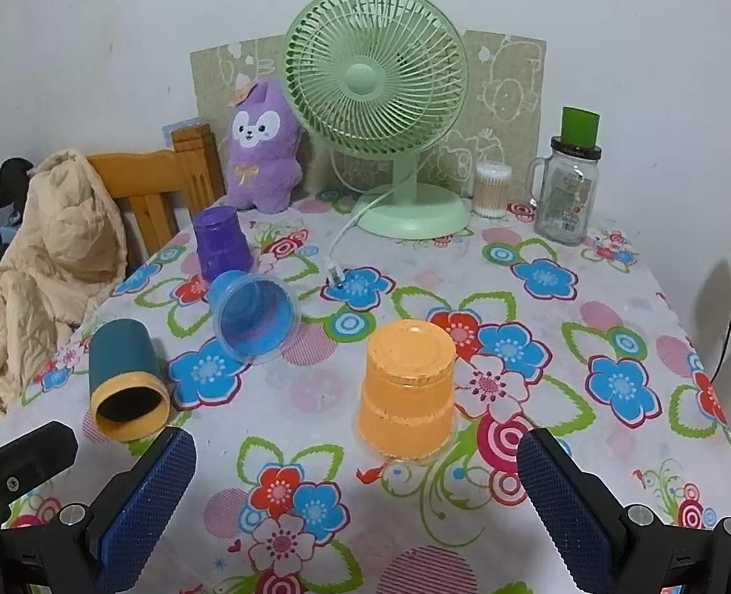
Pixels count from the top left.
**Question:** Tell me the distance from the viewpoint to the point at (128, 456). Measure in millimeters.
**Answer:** 247 millimeters

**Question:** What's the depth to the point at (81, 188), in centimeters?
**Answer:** 63.8 centimeters

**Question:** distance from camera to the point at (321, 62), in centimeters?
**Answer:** 37.2 centimeters

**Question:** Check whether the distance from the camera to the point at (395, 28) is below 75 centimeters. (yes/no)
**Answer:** yes

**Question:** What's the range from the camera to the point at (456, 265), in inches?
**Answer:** 17.8 inches

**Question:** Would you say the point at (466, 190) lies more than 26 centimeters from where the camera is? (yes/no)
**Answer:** yes

